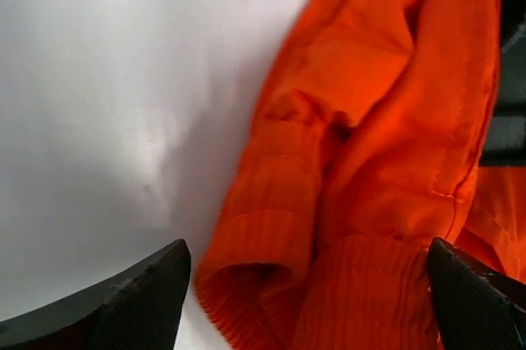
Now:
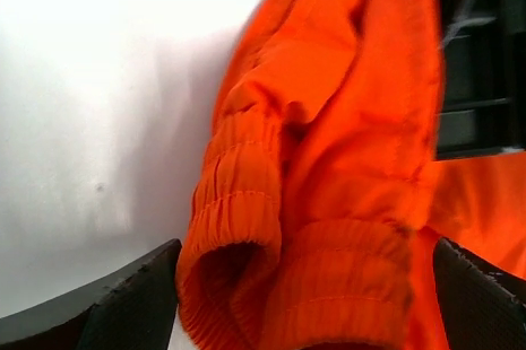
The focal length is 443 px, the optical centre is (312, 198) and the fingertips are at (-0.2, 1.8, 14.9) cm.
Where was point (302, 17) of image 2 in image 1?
[356, 11]
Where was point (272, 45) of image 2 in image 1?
[321, 43]
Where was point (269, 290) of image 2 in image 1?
[303, 296]
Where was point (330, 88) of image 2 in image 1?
[379, 93]
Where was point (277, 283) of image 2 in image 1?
[308, 293]
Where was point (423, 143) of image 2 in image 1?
[468, 158]
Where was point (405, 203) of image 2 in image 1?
[441, 222]
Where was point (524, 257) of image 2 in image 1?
out of view
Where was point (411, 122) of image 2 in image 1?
[458, 135]
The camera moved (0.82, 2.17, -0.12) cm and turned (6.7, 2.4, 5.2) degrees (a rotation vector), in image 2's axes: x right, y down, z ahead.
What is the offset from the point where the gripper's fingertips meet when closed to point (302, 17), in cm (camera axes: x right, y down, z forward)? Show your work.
Same point in image 1: (356, 11)
Lens distortion: small
With the camera's turn undone = (356, 11) rotated by (-6.7, -2.4, -5.2) degrees = (322, 68)
Disparity in y = 68 - 17 = 51 px
Pixels from centre = 68 - 198 = -130 px
Depth = (focal length * move down - pixels from centre * move ahead) / disparity = (443 * 2.17 - (-130) * (-0.12)) / 51 = (961.31 - 15.6) / 51 = 945.71 / 51 = 18.5 cm
Right of the camera = (x - centre x) * depth / focal length = (302 - 312) * 18.5 / 443 = -0.4 cm
Down from the camera = (y - centre y) * depth / focal length = (17 - 198) * 18.5 / 443 = -7.6 cm
From the fingertips = (right, down, depth) - fingertips = (-0.4, -7.6, 18.5) - (-0.2, 1.8, 14.9) = (-0.2, -9.4, 3.6) cm
Between the fingers? no
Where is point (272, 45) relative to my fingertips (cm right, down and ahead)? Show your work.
Same point in image 1: (321, 43)
Lens distortion: small
With the camera's turn undone = (321, 43) rotated by (-6.7, -2.4, -5.2) degrees = (291, 100)
Disparity in y = 100 - 45 = 55 px
Pixels from centre = 100 - 198 = -98 px
Depth = (focal length * move down - pixels from centre * move ahead) / disparity = (443 * 2.17 - (-98) * (-0.12)) / 55 = (961.31 - 11.76) / 55 = 949.55 / 55 = 17.3 cm
Right of the camera = (x - centre x) * depth / focal length = (272 - 312) * 17.3 / 443 = -1.6 cm
Down from the camera = (y - centre y) * depth / focal length = (45 - 198) * 17.3 / 443 = -6.0 cm
From the fingertips = (right, down, depth) - fingertips = (-1.6, -6.0, 17.3) - (-0.2, 1.8, 14.9) = (-1.4, -7.8, 2.4) cm
Between the fingers? no
